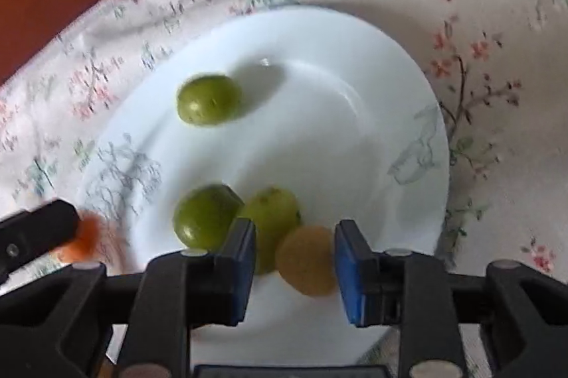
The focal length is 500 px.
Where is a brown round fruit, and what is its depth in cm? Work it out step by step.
Position in the image: (301, 260)
Endpoints: (302, 226), (308, 296)
Size in pixels = sqrt((308 - 302)^2 + (296 - 226)^2) = 70 px
Real size ≈ 2.6 cm
Depth = focal length * real size / size in pixels = 500 * 2.6 / 70 = 18.6 cm
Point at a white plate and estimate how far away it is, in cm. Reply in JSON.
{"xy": [342, 125], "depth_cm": 23.0}
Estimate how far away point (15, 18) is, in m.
0.35
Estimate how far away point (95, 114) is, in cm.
32.7
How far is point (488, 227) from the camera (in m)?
0.18
